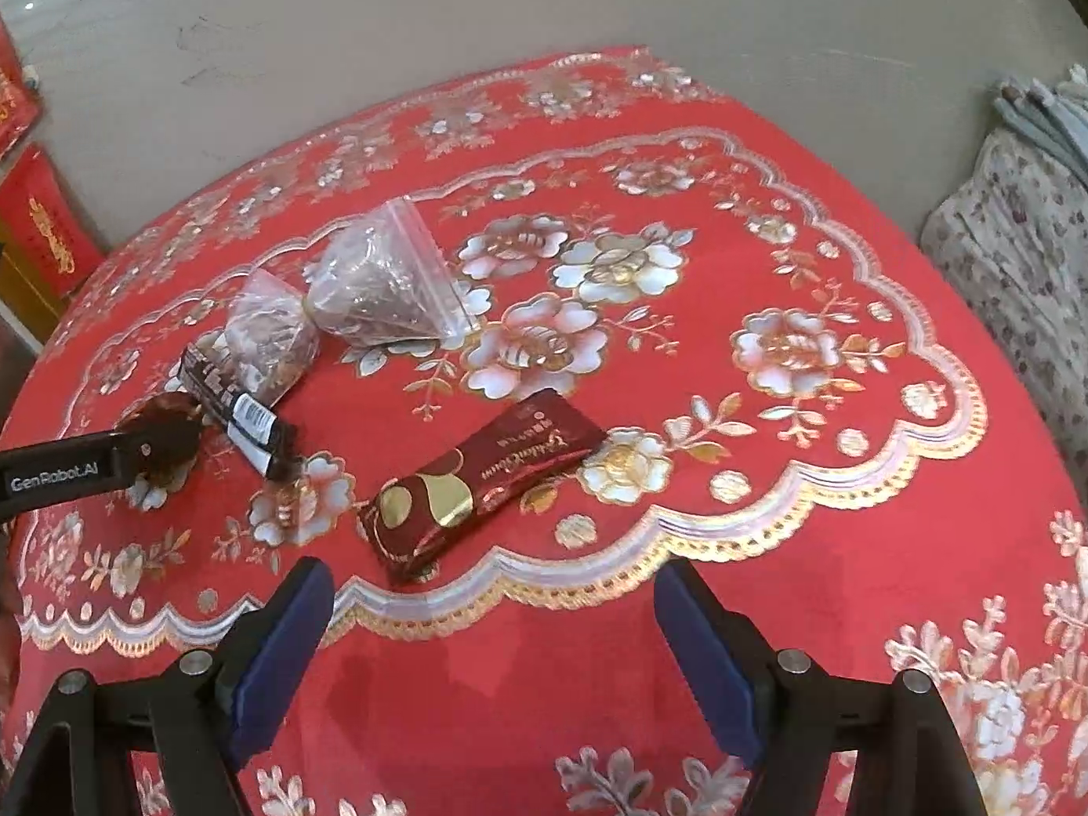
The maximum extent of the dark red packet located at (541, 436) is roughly 0.08 meters.
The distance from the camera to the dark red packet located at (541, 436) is 0.16 meters.
